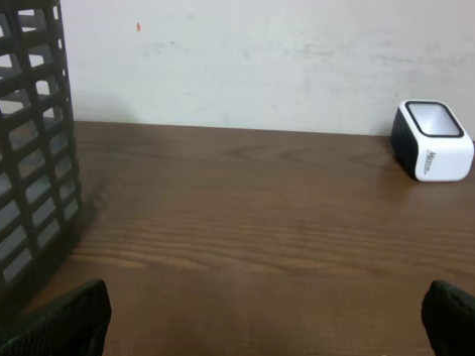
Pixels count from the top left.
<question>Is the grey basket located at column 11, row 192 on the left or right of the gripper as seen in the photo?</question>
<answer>Left</answer>
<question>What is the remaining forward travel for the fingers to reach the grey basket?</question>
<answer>5.1 in</answer>
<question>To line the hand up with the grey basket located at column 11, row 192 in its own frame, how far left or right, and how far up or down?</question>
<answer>7.0 in to the left, then 1.3 in down</answer>
